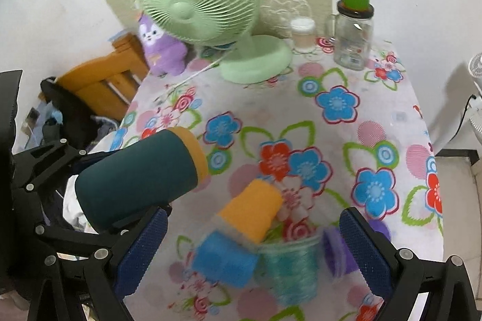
Q1. Estimate the orange cup at (x=253, y=209)'s real width, not how big it looks in the image. [cm] No need to be exact. Number only.
A1. 6

Q2. Looking at this photo, what's the depth of the blue cup at (x=225, y=262) (cm)? No need to be exact. Number only.
A2. 22

